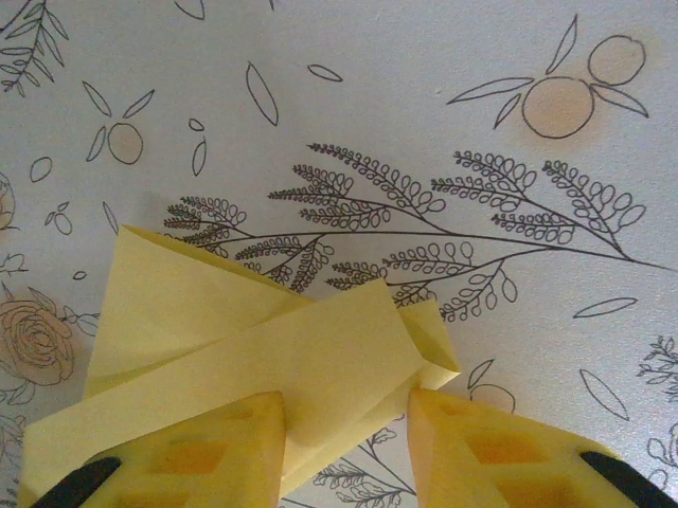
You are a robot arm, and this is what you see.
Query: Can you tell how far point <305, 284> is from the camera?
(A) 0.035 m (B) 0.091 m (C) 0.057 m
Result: (B) 0.091 m
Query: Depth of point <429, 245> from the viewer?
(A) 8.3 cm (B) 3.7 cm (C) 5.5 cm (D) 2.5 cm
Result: (A) 8.3 cm
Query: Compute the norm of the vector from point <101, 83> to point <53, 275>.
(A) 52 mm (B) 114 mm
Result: (A) 52 mm
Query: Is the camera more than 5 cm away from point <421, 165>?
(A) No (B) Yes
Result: (B) Yes
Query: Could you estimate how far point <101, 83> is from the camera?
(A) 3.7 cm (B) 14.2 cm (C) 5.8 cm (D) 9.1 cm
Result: (D) 9.1 cm
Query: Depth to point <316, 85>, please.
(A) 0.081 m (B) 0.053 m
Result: (A) 0.081 m
